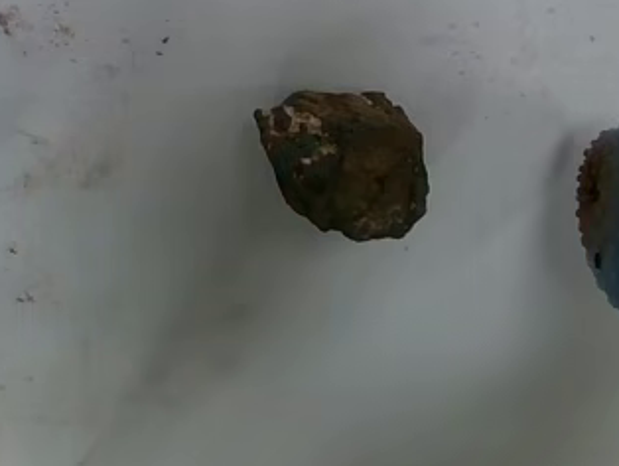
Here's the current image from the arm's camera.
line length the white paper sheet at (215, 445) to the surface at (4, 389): 0.04 meters
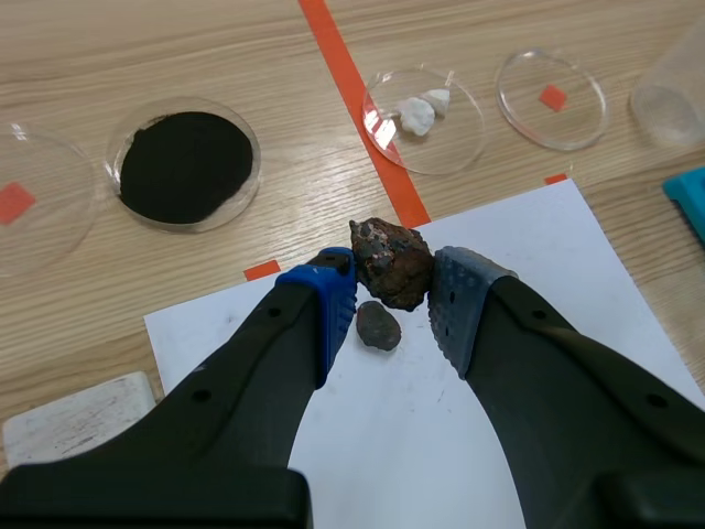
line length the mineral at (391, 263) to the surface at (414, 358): 0.12 meters
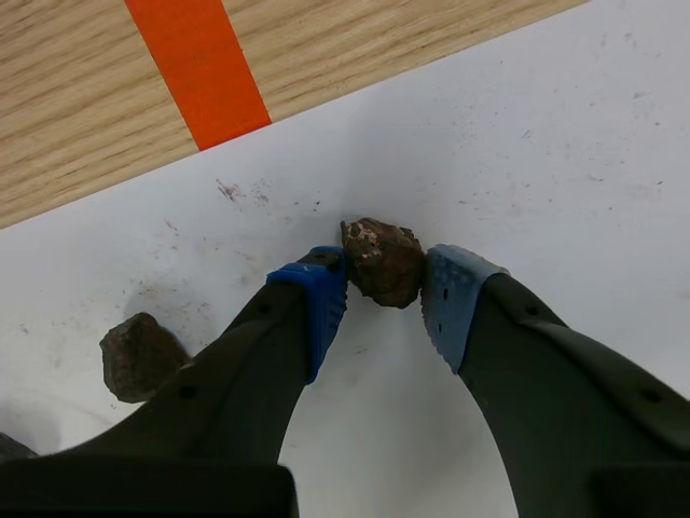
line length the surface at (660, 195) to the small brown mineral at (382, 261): 0.08 meters
